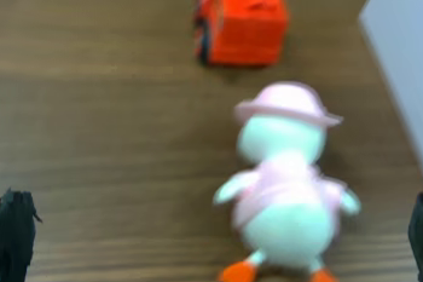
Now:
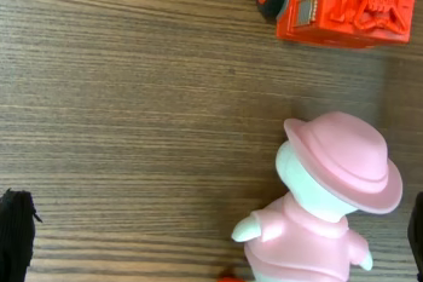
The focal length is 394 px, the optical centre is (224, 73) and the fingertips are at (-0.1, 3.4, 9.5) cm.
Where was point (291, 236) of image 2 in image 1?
[267, 175]
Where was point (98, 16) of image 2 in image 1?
[88, 82]
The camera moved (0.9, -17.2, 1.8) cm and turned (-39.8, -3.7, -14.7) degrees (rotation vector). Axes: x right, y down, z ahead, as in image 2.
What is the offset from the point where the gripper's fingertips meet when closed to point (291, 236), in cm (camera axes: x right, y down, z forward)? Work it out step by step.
In image 1: (267, 175)
Lens distortion: small
Without the rotation = (267, 175) rotated by (39.8, 3.7, 14.7) degrees = (306, -98)
Parallax in y = -98 − 236 = -334 px
Pixels from centre = -98 − 73 = -171 px
Depth = (focal length × move down − pixels from centre × move ahead) / parallax = (394 × (-17.2) − (-171) × 1.8) / (-334) = (-6776.8 − (-307.8)) / (-334) = -6469 / (-334) = 19.4 cm
Right of the camera = (x − centre x) × depth / focal length = (291 − 224) × 19.4 / 394 = 3.3 cm
Down from the camera = (y − centre y) × depth / focal length = (236 − 73) × 19.4 / 394 = 8.0 cm
Offset = (right, down, depth) − fingertips = (3.3, 8.0, 19.4) − (-0.1, 3.4, 9.5) = (3.4, 4.6, 9.9) cm
Between the fingers? no
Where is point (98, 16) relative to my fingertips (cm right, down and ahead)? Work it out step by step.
In image 1: (88, 82)
Lens distortion: small
Without the rotation = (88, 82) rotated by (39.8, 3.7, 14.7) degrees = (125, -281)
Parallax in y = -281 − 16 = -297 px
Pixels from centre = -281 − 73 = -354 px
Depth = (focal length × move down − pixels from centre × move ahead) / parallax = (394 × (-17.2) − (-354) × 1.8) / (-297) = (-6776.8 − (-637.2)) / (-297) = -6139.6 / (-297) = 20.7 cm
Right of the camera = (x − centre x) × depth / focal length = (98 − 224) × 20.7 / 394 = -6.6 cm
Down from the camera = (y − centre y) × depth / focal length = (16 − 73) × 20.7 / 394 = -3.0 cm
Offset = (right, down, depth) − fingertips = (-6.6, -3.0, 20.7) − (-0.1, 3.4, 9.5) = (-6.5, -6.4, 11.2) cm
Between the fingers? no
